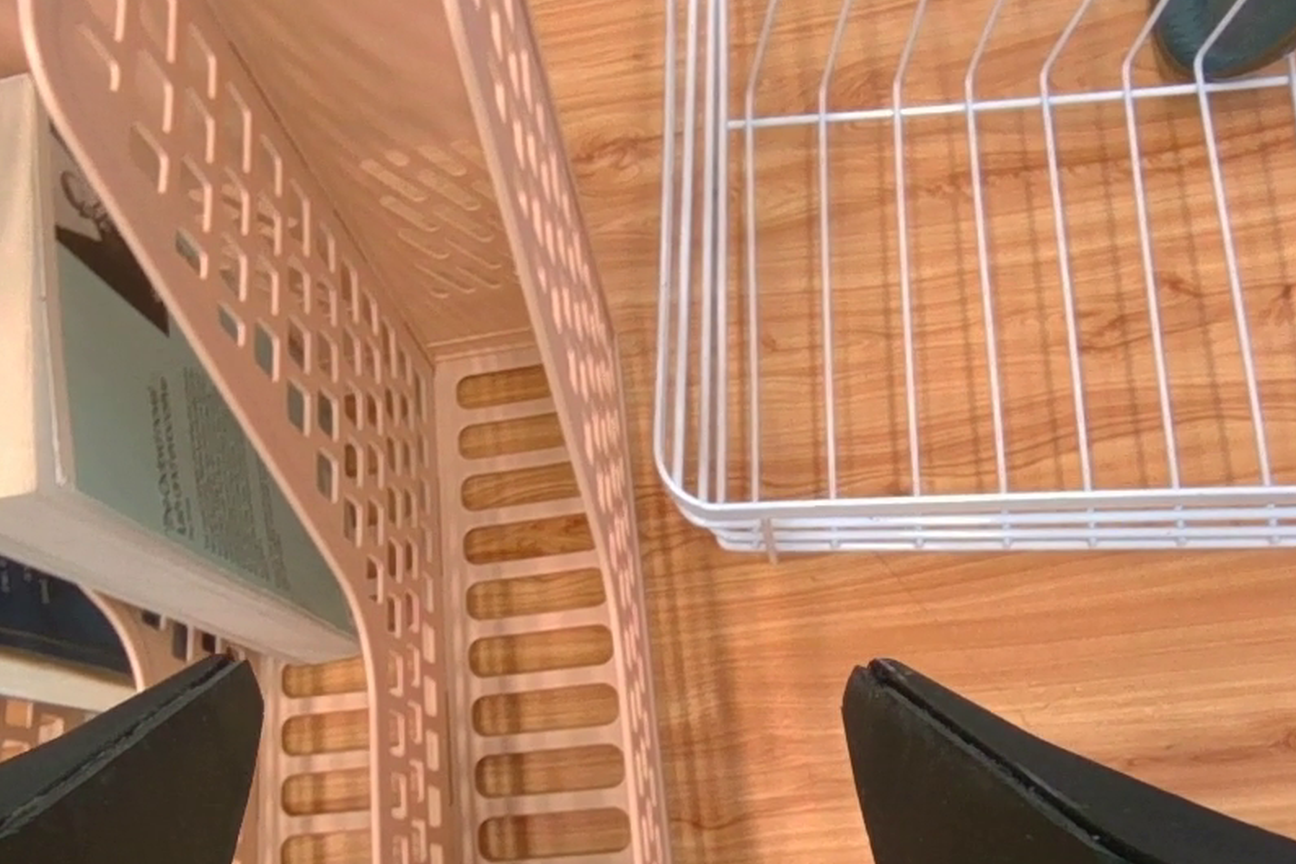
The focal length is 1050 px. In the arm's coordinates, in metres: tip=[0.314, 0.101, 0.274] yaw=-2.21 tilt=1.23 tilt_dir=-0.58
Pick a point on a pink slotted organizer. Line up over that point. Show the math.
Pink slotted organizer: pixel (310, 131)
Spot straight below the gripper: (678, 844)
Error right in the image ≈ -0.091 m
Error up in the image ≈ 0.201 m
Image right, in the arm's axes = (cos(yaw), sin(yaw)) = (cos(-2.21), sin(-2.21)) = (-0.597, -0.803)
Image up, in the arm's axes = (-sin(yaw), cos(yaw)) = (0.803, -0.597)
Move = error right × image right + error up × image up = -0.091 × (-0.597, -0.803) + 0.201 × (0.803, -0.597) = (0.216, -0.047) m
Target = tip + move = (0.314, 0.101) + (0.216, -0.047) = (0.530, 0.054) m
Distance to move = √(0.216² + (-0.047)²) = 0.221 m
Lined up to begin with (within 0.02 m)? 0.221 ≥ 0.02, so no
